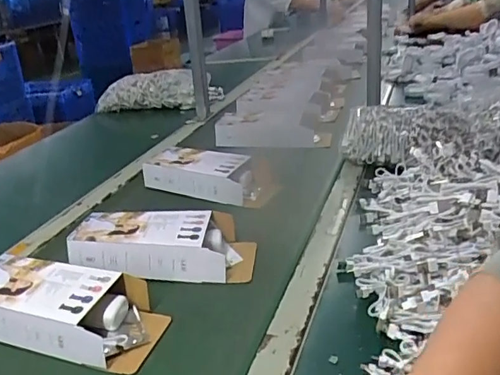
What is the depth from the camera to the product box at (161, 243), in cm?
69.8
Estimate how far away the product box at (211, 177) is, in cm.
91.9
